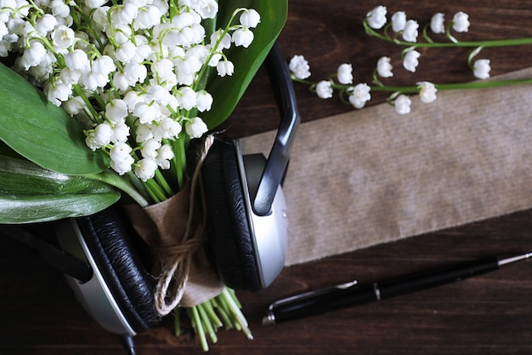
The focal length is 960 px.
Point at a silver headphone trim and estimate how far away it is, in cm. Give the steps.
Position in the image: (93, 284)
Edge pixels: (62, 221), (118, 334)
Apparent size = sqrt((118 - 62)^2 + (334 - 221)^2) = 126 px
Actual size ≈ 6.0 cm
Distance = focal length * actual size / apparent size = 960 * 6.0 / 126 = 45.7 cm
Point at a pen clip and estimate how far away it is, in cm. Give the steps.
Position in the image: (313, 294)
Edge pixels: (268, 306), (358, 282)
Apparent size = sqrt((358 - 268)^2 + (306 - 282)^2) = 93 px
Actual size ≈ 5.1 cm
Distance = focal length * actual size / apparent size = 960 * 5.1 / 93 = 52.6 cm
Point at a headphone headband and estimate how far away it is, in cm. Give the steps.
Position in the image: (282, 134)
Edge pixels: (267, 214), (277, 45)
Apparent size = sqrt((277 - 267)^2 + (214 - 45)^2) = 169 px
Actual size ≈ 8.0 cm
Distance = focal length * actual size / apparent size = 960 * 8.0 / 169 = 45.4 cm
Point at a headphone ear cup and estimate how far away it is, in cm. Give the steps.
Position in the image: (229, 219)
Edge pixels: (215, 142), (242, 289)
Apparent size = sqrt((242 - 215)^2 + (289 - 142)^2) = 149 px
Actual size ≈ 7.0 cm
Distance = focal length * actual size / apparent size = 960 * 7.0 / 149 = 45.1 cm
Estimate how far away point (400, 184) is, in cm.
53.1
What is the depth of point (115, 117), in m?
0.382
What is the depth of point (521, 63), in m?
0.530
